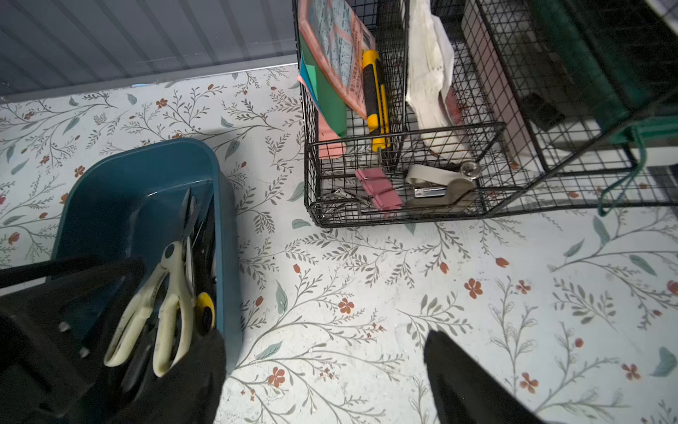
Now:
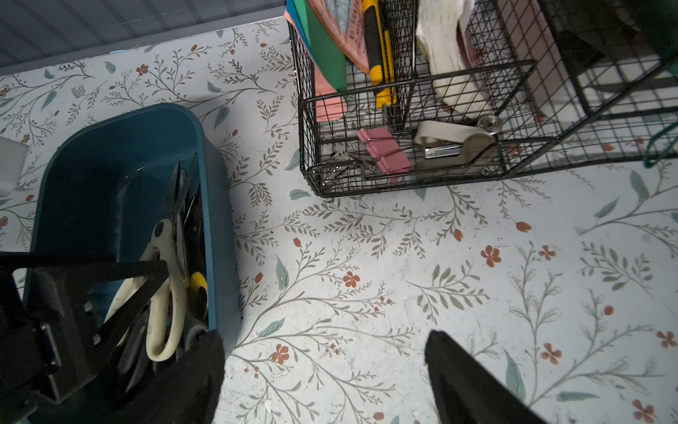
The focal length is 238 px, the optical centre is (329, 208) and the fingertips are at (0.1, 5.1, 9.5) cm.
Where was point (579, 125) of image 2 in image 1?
[539, 180]
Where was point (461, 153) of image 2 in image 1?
[445, 195]
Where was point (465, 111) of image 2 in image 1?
[449, 157]
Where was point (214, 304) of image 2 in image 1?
[222, 318]
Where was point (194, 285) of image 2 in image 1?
[200, 305]
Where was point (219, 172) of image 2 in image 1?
[229, 199]
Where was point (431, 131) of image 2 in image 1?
[420, 173]
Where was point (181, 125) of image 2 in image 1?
[198, 157]
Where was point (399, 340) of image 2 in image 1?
[389, 366]
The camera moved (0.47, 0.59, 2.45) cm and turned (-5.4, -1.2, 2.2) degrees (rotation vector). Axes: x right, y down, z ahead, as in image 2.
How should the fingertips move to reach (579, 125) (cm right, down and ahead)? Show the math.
Match in image 1: (539, 180)
Lens distortion: small
Corrected for the turn = (539, 180) rotated by (5.4, 1.2, -2.2) degrees = (550, 148)
Parallax in x = 550 − 579 = -29 px
Pixels from centre = 550 − 329 = 221 px
Depth = (focal length × move right − pixels from centre × move ahead) ÷ parallax = (238 × 0.47 − 221 × 2.45) ÷ (-29) = (111.86 − 541.45) ÷ (-29) = -429.59 ÷ (-29) = 14.8 cm
Right of the camera ≈ 15.6 cm
Down from the camera ≈ -4.8 cm
Offset = (right, down, depth) − fingertips = (15.6, -4.8, 14.8) − (0.1, 5.1, 9.5) = (15.5, -9.9, 5.3) cm
Between the fingers? no
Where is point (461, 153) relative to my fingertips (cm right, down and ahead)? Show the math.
Match in image 1: (445, 195)
Lens distortion: small, but non-square pixels can throw off triangulation
Depth by eye ≈ 21.2 cm
Right of the camera ≈ 11.8 cm
Down from the camera ≈ -4.5 cm
Offset = (right, down, depth) − fingertips = (11.8, -4.5, 21.2) − (0.1, 5.1, 9.5) = (11.7, -9.6, 11.7) cm
Between the fingers? no
